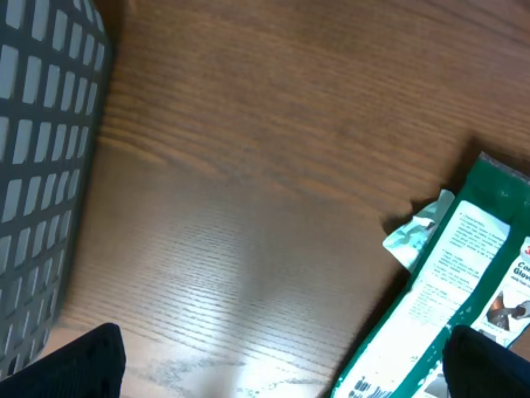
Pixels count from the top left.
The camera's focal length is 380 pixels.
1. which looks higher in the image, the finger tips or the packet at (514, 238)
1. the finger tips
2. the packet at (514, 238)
2
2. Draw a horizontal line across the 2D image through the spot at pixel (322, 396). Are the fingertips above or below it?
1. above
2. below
1
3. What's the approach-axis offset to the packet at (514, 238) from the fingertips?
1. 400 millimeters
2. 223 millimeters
2
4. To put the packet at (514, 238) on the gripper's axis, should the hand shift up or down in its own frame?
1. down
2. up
1
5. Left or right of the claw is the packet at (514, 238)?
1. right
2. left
1
